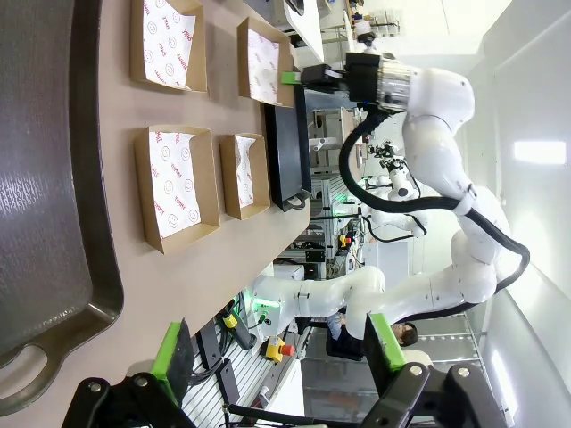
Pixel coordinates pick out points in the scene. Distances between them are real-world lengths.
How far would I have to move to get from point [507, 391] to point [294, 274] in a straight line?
267.5 centimeters

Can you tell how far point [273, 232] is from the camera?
74.4 centimeters

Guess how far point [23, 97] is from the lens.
19.0 centimeters

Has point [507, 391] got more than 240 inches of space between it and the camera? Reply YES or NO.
NO

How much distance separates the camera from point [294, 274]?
254.9 centimeters

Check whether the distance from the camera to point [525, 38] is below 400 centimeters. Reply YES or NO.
YES

